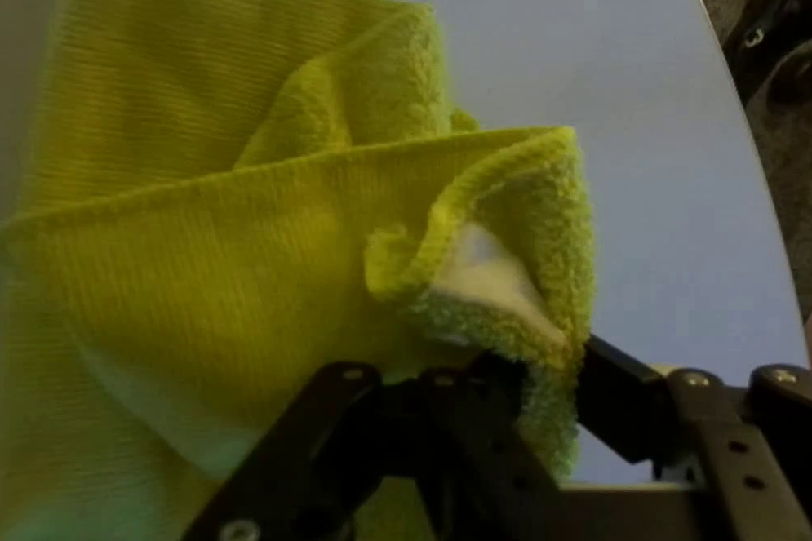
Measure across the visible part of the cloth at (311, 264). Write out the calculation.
Real size ≈ 13.3 cm
Endpoints: (2, 264), (593, 264)
Size in pixels = 593 − 2 = 591 px
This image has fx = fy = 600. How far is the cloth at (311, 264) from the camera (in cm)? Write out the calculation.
Depth = focal length × real size ÷ size in pixels = 600 × 13.3 ÷ 591 = 13.5 cm
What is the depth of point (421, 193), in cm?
14.7
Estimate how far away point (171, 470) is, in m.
0.157
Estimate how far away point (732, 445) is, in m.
0.095
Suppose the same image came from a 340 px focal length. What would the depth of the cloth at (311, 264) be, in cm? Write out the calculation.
Depth = focal length × real size ÷ size in pixels = 340 × 13.3 ÷ 591 = 7.7 cm
